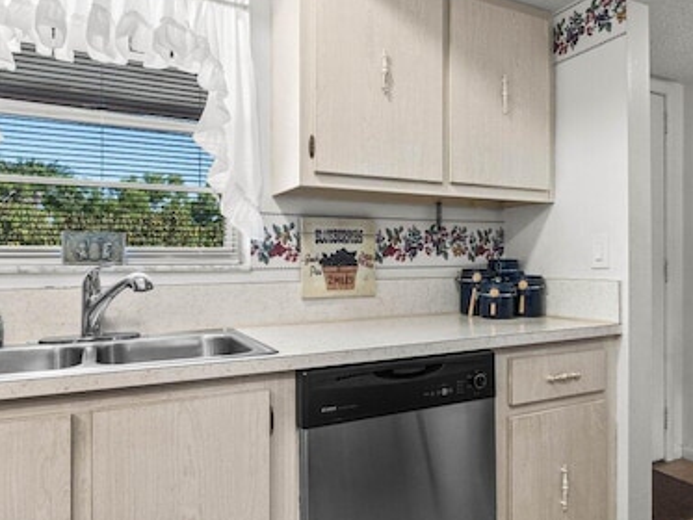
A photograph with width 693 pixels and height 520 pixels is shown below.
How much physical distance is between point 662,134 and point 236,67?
240cm

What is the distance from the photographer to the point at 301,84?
1872 mm

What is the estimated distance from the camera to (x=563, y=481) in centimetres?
181

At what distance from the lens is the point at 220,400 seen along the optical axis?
1390mm

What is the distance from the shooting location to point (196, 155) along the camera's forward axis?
2163 mm

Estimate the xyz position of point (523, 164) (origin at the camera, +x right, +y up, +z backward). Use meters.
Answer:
(0.72, 0.38, -2.20)

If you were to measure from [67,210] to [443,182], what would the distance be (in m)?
1.28

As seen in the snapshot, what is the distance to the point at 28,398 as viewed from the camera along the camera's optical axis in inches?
49.2

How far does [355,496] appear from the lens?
147 centimetres

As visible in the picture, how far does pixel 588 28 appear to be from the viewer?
2.16 meters

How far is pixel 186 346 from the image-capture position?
187cm

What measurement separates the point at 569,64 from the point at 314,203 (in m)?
1.19

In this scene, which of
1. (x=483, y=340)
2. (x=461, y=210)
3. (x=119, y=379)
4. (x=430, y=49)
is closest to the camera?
(x=119, y=379)

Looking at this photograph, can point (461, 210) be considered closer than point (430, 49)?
No

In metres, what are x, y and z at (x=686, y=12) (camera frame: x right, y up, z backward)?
(1.44, 1.05, -2.25)

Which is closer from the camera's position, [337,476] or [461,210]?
[337,476]

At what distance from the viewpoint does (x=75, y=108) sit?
1999 mm

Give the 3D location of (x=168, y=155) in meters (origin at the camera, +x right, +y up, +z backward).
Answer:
(-0.63, 0.37, -2.13)

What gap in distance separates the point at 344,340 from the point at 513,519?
32.2 inches

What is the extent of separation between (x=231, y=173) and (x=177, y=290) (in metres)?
0.46

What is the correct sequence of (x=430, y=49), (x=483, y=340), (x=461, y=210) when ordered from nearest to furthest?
(x=483, y=340)
(x=430, y=49)
(x=461, y=210)

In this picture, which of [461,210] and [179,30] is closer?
[179,30]

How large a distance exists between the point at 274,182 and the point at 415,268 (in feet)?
2.29
